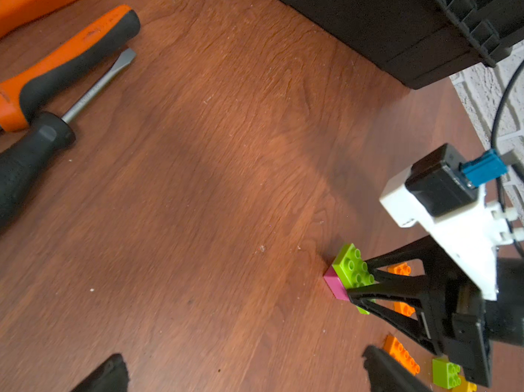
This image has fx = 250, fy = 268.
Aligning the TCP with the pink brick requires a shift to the right.
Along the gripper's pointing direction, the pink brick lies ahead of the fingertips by 14.2 centimetres.
